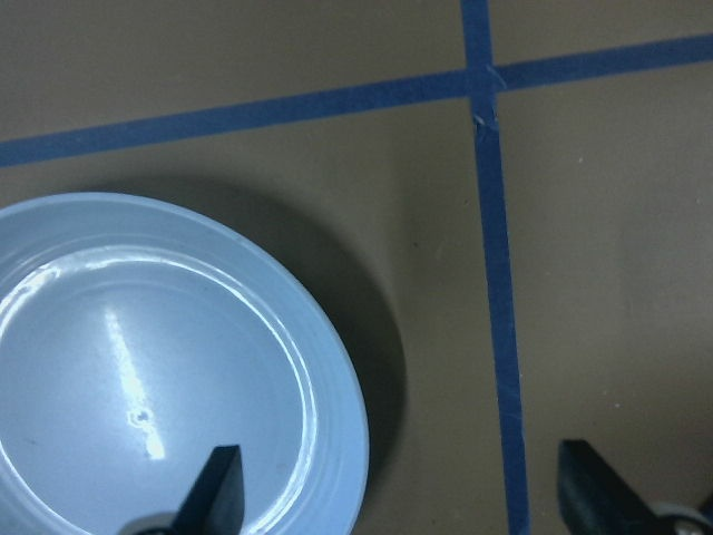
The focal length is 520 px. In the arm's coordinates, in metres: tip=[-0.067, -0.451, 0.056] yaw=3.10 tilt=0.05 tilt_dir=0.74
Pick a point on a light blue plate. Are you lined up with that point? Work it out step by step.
Light blue plate: pixel (159, 340)
Spot straight below the gripper: (391, 383)
Gap right in the picture ≈ -0.095 m
Gap up in the picture ≈ 0.022 m
Picture right, in the arm's axes = (cos(yaw), sin(yaw)) = (cos(3.10), sin(3.10)) = (-0.999, 0.042)
Picture up, in the arm's axes = (-sin(yaw), cos(yaw)) = (-0.042, -0.999)
Move = gap right × picture right + gap up × picture up = -0.095 × (-0.999, 0.042) + 0.022 × (-0.042, -0.999) = (0.094, -0.026) m
New position = tip + move = (-0.067, -0.451) + (0.094, -0.026) = (0.027, -0.477) m
Distance to move = √(0.094² + (-0.026)²) = 0.098 m
Lined up (within 0.02 m)? 0.098 ≥ 0.02, so no
